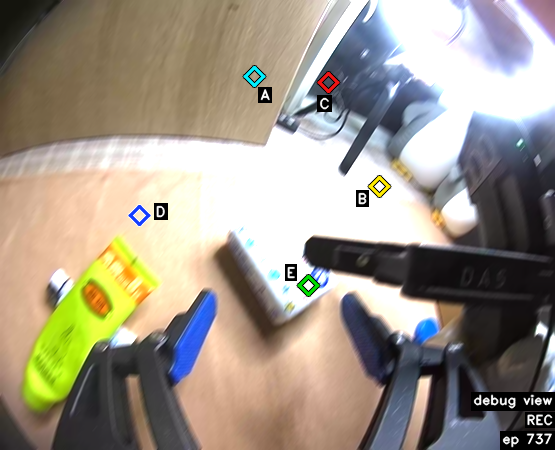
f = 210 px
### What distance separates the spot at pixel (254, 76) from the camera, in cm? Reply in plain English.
17.1 centimetres or so.

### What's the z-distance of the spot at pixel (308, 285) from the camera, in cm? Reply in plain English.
Close to 14.3 centimetres.

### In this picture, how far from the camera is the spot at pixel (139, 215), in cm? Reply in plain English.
It's roughly 14.6 centimetres from the lens.

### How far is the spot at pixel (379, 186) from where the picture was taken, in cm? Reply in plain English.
Close to 31.7 centimetres.

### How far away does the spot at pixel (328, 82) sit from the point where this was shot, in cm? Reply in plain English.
The camera is 27.0 centimetres from the spot at pixel (328, 82).

